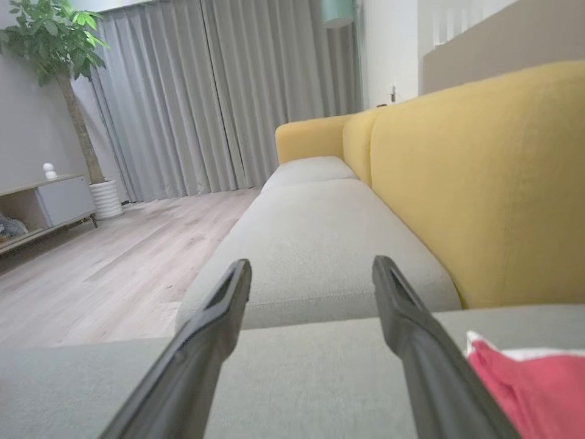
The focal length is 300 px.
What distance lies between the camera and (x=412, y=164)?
843 millimetres

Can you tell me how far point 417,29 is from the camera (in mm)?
1528

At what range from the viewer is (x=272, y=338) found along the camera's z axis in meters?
0.380

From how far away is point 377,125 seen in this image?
52.42 inches

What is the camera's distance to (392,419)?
242 millimetres

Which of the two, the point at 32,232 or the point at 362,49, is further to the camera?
the point at 362,49

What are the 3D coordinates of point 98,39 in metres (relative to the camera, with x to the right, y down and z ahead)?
(-1.779, -1.646, 2.922)

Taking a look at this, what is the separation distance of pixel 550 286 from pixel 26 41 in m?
3.665

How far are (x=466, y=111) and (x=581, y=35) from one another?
1.074 ft

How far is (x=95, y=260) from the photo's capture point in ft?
6.477

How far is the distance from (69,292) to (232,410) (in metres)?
1.676

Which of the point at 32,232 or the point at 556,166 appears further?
the point at 32,232

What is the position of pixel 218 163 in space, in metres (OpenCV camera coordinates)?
(-0.874, -0.653, 3.691)

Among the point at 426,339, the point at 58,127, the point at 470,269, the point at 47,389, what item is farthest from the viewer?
the point at 58,127

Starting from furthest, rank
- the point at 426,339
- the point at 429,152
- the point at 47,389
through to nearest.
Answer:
the point at 429,152
the point at 47,389
the point at 426,339

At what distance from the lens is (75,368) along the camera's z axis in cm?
38.7

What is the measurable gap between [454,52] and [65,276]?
2274mm

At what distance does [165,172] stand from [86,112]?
95.4 cm

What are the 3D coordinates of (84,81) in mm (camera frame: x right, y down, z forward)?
(-2218, -1469, 3384)

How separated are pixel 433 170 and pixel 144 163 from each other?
370.1cm

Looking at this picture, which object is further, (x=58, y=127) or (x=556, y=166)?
(x=58, y=127)

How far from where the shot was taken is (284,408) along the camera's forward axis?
0.271 metres

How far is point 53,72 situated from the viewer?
2.748 m
